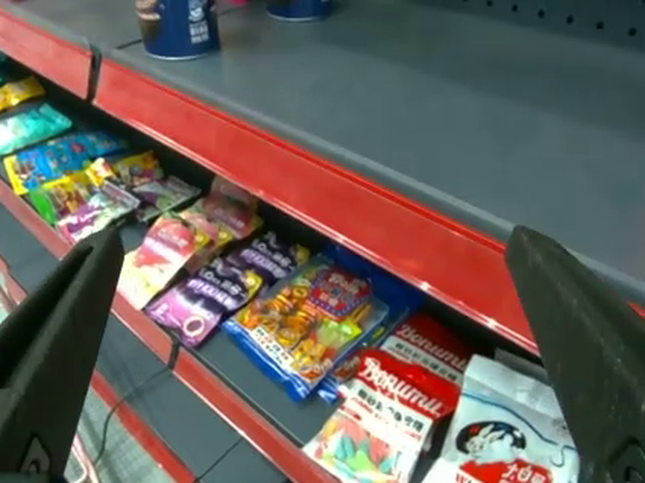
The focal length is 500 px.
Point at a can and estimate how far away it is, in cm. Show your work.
Location: (161, 11)
Endpoints: (140, 23), (216, 23)
Size in pixels = 216 - 140 = 76 px
Physical size ≈ 5.8 cm
Distance from the camera = focal length · physical size / size in pixels = 500 · 5.8 / 76 = 38.2 cm
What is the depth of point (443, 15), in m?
0.499
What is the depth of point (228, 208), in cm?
91.7
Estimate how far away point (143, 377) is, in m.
1.140
